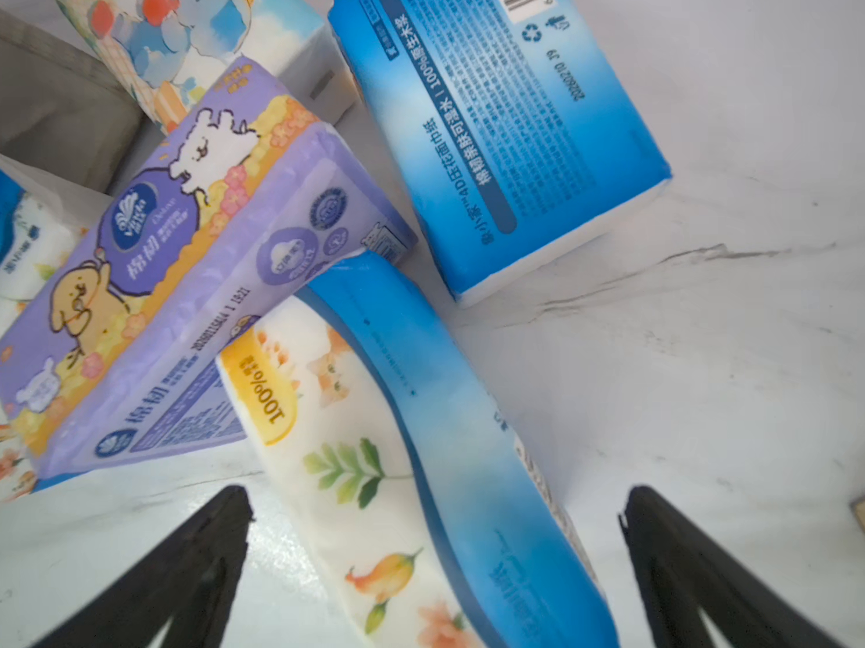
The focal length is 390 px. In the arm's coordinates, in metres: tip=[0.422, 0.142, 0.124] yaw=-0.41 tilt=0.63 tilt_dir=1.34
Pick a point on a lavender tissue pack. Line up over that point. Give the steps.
Lavender tissue pack: pixel (252, 198)
Where the gripper would land: (442, 499)
Gap right in the picture ≈ -0.058 m
Gap up in the picture ≈ 0.080 m
Picture right, in the arm's axes = (cos(yaw), sin(yaw)) = (cos(-0.41), sin(-0.41)) = (0.917, -0.399)
Picture up, in the arm's axes = (-sin(yaw), cos(yaw)) = (0.399, 0.917)
Move = gap right × picture right + gap up × picture up = -0.058 × (0.917, -0.399) + 0.080 × (0.399, 0.917) = (-0.021, 0.097) m
Goal = tip + move = (0.422, 0.142) + (-0.021, 0.097) = (0.401, 0.239) m
Length of the move = √((-0.021)² + 0.097²) = 0.099 m
Lined up to begin with (within 0.02 m)? 0.099 ≥ 0.02, so no
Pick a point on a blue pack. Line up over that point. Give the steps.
Blue pack: pixel (527, 153)
Where the gripper would land: (442, 499)
Gap right in the picture ≈ 0.028 m
Gap up in the picture ≈ 0.104 m
Picture right, in the arm's axes = (cos(yaw), sin(yaw)) = (cos(-0.41), sin(-0.41)) = (0.917, -0.399)
Picture up, in the arm's axes = (-sin(yaw), cos(yaw)) = (0.399, 0.917)
Move = gap right × picture right + gap up × picture up = 0.028 × (0.917, -0.399) + 0.104 × (0.399, 0.917) = (0.067, 0.084) m
Goal = tip + move = (0.422, 0.142) + (0.067, 0.084) = (0.489, 0.226) m
Length of the move = √(0.067² + 0.084²) = 0.107 m
Lined up to begin with (within 0.02 m)? 0.107 ≥ 0.02, so no
